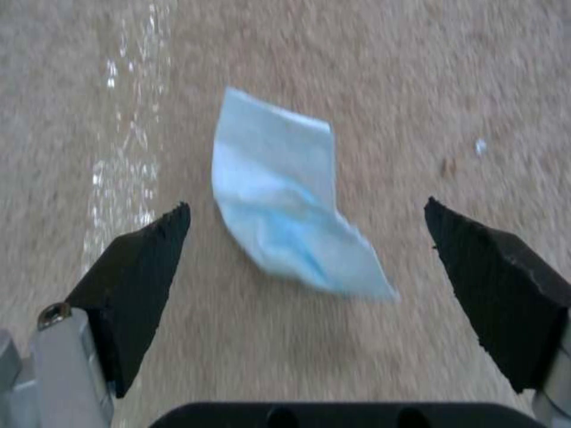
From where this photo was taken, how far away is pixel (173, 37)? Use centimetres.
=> Depth: 20.1 centimetres.
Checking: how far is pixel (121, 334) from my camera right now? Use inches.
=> 2.9 inches or so.
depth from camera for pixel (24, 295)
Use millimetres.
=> Roughly 163 millimetres.
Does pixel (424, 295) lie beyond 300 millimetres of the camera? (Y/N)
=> N
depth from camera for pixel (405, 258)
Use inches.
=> Maybe 7.7 inches.
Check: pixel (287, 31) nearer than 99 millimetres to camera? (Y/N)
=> N
